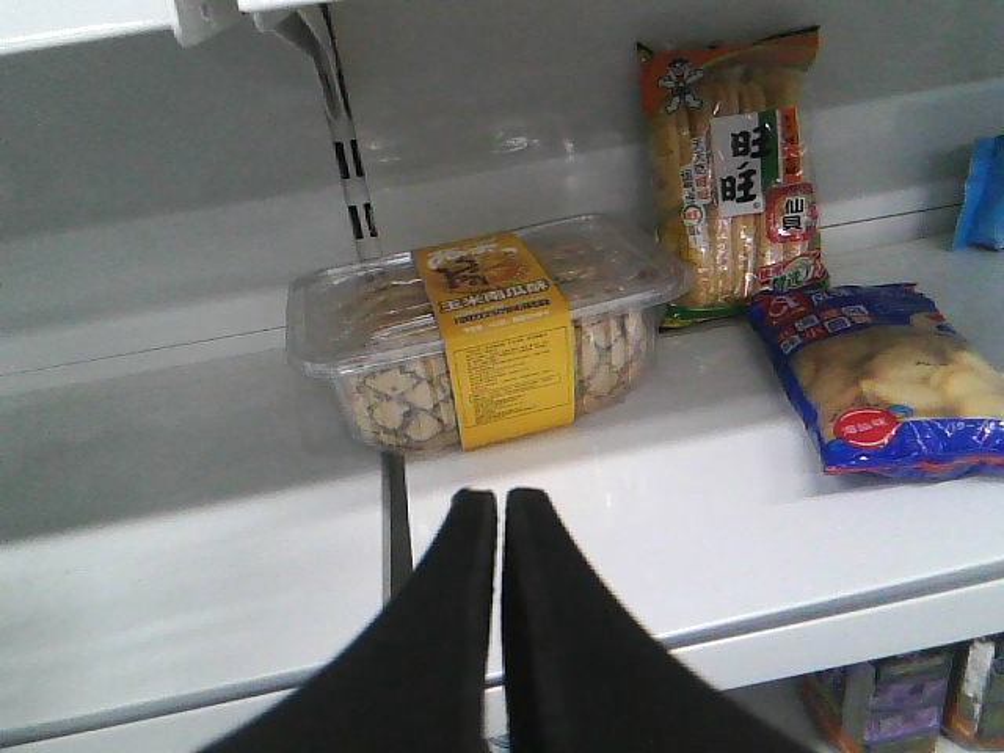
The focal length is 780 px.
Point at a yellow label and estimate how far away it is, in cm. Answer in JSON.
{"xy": [504, 317], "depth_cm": 46.5}
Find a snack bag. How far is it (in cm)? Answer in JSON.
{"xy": [890, 391], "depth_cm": 43.9}
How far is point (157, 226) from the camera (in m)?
0.62
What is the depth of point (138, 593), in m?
0.41
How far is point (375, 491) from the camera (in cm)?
45.6
